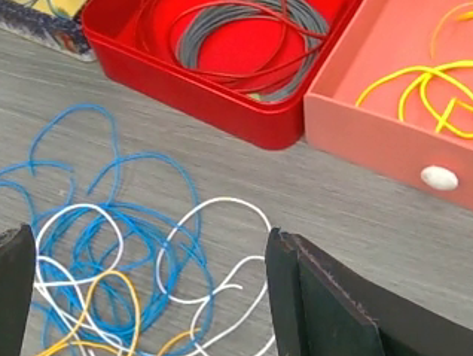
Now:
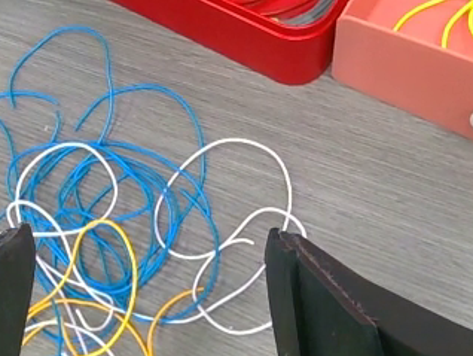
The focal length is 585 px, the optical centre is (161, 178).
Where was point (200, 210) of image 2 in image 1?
[196, 261]
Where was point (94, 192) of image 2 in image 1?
[104, 248]
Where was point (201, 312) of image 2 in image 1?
[198, 348]
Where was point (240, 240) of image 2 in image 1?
[231, 285]
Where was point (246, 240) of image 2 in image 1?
[236, 285]
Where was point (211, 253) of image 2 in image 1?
[206, 298]
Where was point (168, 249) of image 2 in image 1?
[169, 295]
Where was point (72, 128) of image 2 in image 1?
[84, 192]
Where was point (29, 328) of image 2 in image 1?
out of view
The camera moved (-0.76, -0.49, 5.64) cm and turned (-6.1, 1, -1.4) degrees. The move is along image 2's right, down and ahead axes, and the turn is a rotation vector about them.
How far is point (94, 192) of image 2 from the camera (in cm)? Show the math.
Same point in image 1: (104, 248)
Lens distortion: small
Without the rotation = (104, 248) rotated by (6.1, -1, 1.4) degrees = (93, 184)
Disparity in y = 184 - 192 = -8 px, too small to triangulate
Depth ~ 36.6 cm
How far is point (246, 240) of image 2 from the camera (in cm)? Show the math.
Same point in image 1: (236, 285)
Lens distortion: small
Without the rotation = (236, 285) rotated by (6.1, -1, 1.4) degrees = (223, 223)
Disparity in x = 223 - 246 = -23 px
Pixels from centre = 223 - 161 = 62 px
Depth = (focal length * move right - pixels from centre * move ahead) / disparity = (585 * (-0.76) - 62 * 5.64) / (-23) = (-444.6 - 349.68) / (-23) = -794.28 / (-23) = 34.5 cm
